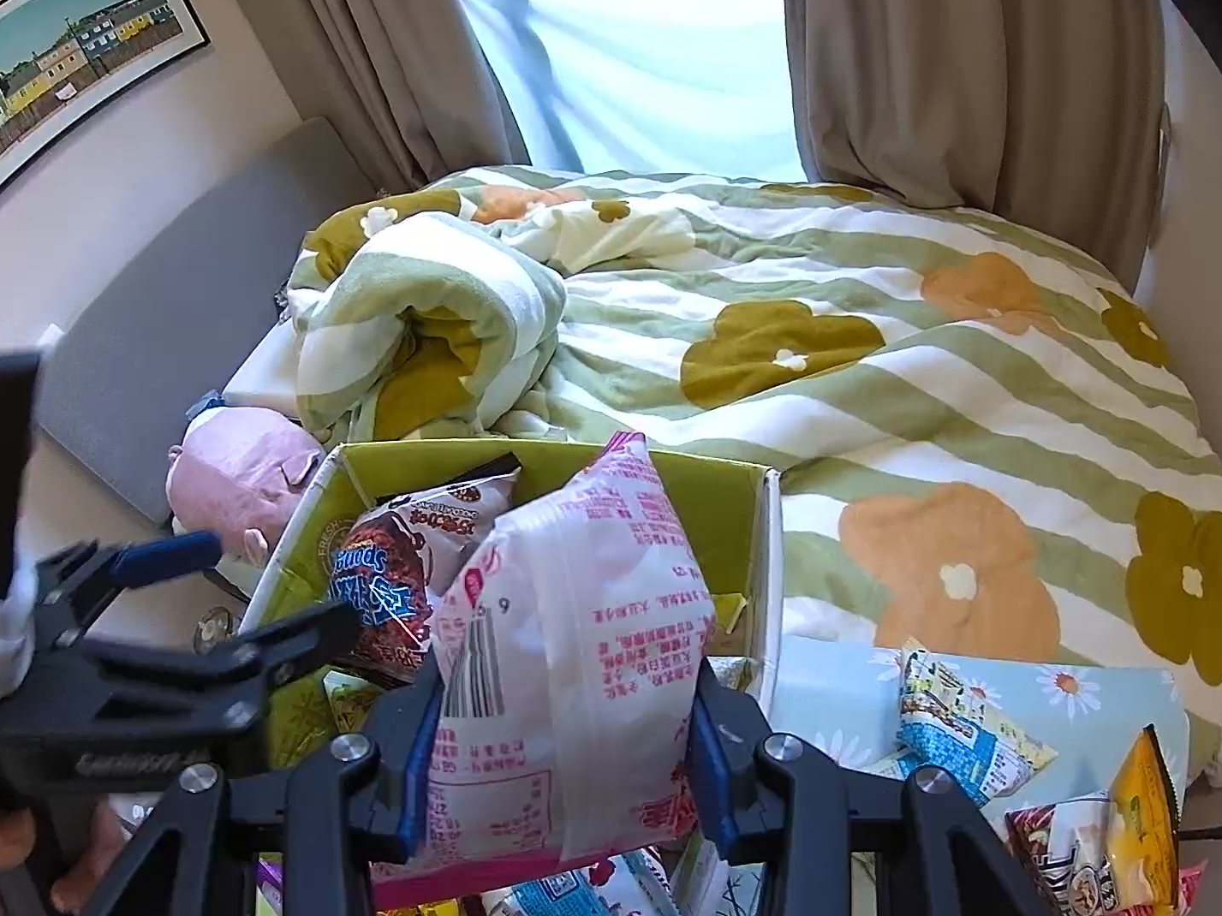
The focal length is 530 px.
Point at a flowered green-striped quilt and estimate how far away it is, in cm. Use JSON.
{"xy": [1005, 480], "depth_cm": 43.2}
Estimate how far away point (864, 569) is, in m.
0.417
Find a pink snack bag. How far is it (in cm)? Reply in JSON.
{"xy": [572, 631], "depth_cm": 9.0}
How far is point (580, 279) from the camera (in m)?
0.767
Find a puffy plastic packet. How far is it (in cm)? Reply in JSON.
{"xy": [406, 550], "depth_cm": 18.8}
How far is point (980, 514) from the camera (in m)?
0.421
